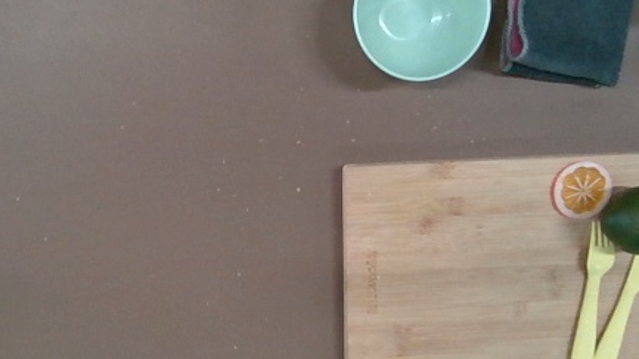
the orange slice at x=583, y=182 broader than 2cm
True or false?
True.
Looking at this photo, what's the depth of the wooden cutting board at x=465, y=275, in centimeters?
The wooden cutting board at x=465, y=275 lies at roughly 57.8cm from the camera.
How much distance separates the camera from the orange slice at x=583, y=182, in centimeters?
The depth of the orange slice at x=583, y=182 is 55.5cm.
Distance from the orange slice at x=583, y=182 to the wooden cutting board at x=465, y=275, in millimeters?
The orange slice at x=583, y=182 lies at a distance from the wooden cutting board at x=465, y=275 of about 145mm.
